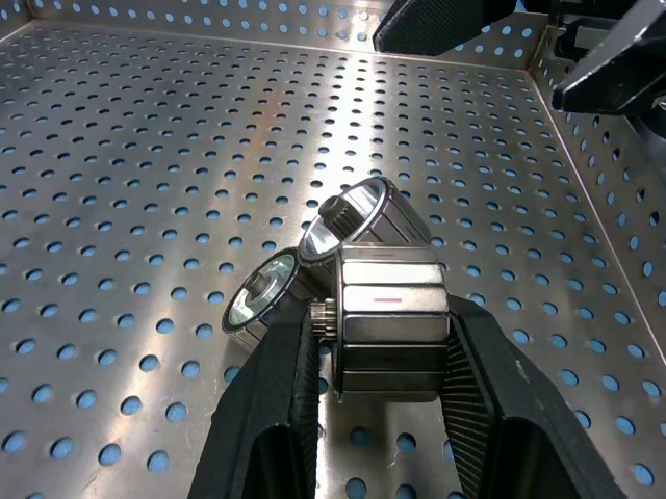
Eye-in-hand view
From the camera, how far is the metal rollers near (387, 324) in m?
About 0.079 meters.
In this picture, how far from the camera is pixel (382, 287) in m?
About 0.081 meters.
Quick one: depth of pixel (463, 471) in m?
About 0.076 meters.
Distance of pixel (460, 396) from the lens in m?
About 0.076 meters.
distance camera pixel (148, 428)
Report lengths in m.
About 0.128 meters.
